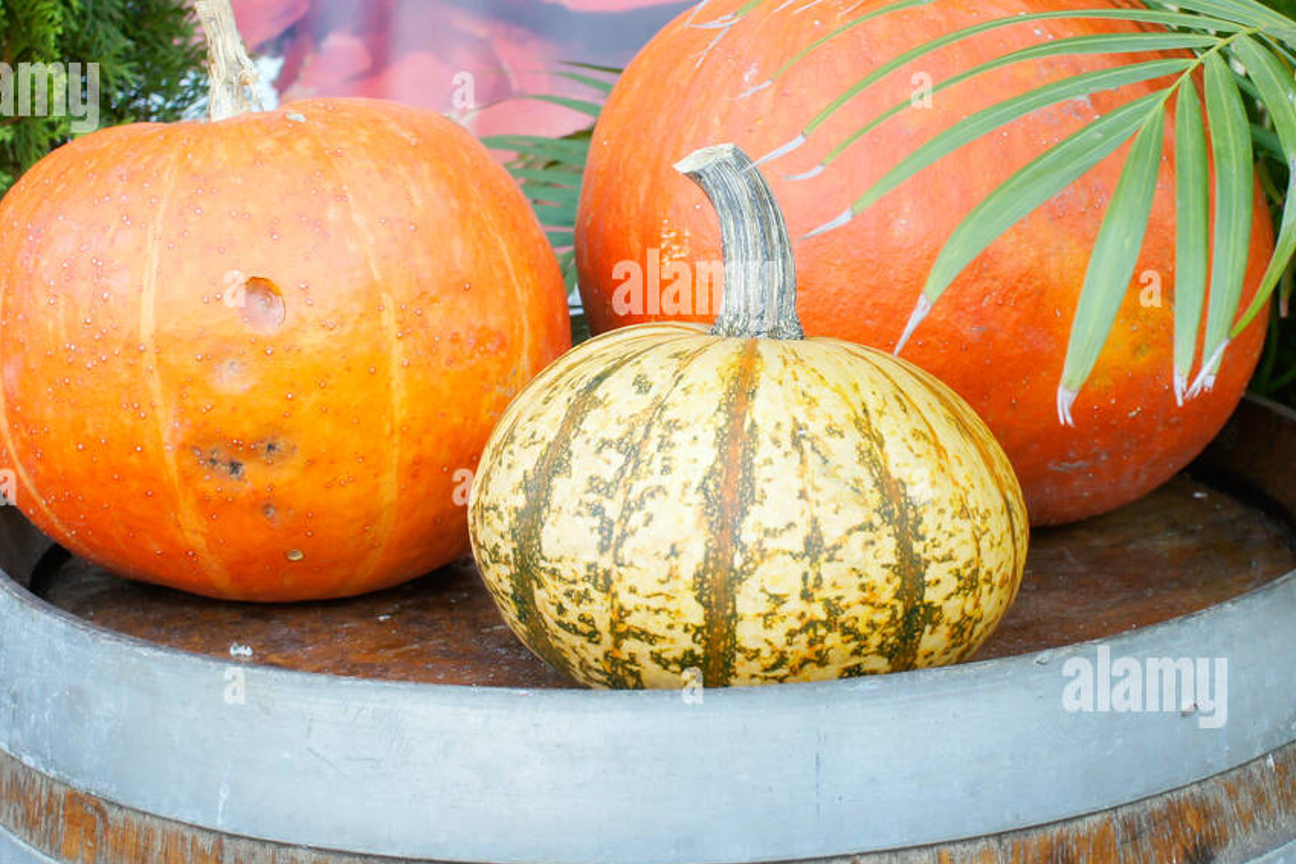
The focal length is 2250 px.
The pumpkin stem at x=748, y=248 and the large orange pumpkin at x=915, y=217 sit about 12.9 centimeters from each other.
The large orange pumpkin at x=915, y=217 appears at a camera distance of 106.7 centimeters.
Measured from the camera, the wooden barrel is 82.1 centimeters away.
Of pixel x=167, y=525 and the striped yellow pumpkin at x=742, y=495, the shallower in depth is the striped yellow pumpkin at x=742, y=495.
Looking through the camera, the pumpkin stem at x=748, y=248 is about 96.9 centimeters away.
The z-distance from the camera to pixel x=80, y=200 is 103.4 centimeters.
